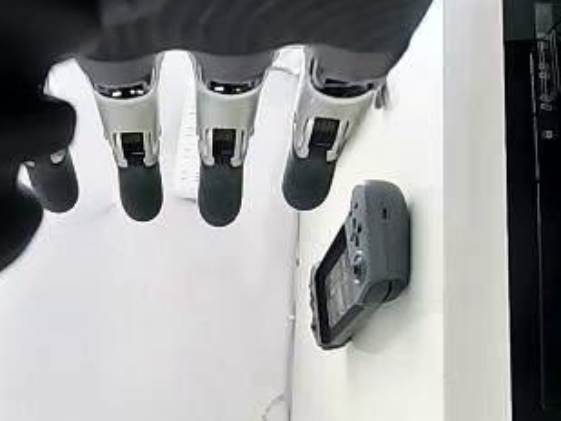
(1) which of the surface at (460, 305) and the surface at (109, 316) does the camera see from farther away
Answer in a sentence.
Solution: Of the pair the surface at (460, 305) and the surface at (109, 316), the one farther out is the surface at (109, 316).
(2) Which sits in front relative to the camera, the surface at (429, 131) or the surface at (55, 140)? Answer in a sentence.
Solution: Of the surface at (429, 131) and the surface at (55, 140), the camera is closer to the surface at (55, 140).
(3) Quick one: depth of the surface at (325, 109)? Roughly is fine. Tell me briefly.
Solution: The surface at (325, 109) sits 0.14 metres from the camera.
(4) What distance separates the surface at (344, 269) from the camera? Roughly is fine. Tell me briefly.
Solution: The surface at (344, 269) is at a depth of 0.49 metres.
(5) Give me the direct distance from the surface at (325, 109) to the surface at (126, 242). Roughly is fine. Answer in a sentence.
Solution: A string stretched from the surface at (325, 109) to the surface at (126, 242) would measure 0.78 metres.
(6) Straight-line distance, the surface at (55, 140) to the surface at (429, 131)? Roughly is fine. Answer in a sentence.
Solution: Taking depth into account, the surface at (55, 140) and the surface at (429, 131) are 0.40 metres apart.
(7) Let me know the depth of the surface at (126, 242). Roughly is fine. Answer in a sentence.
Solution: The surface at (126, 242) appears at a camera distance of 0.87 metres.
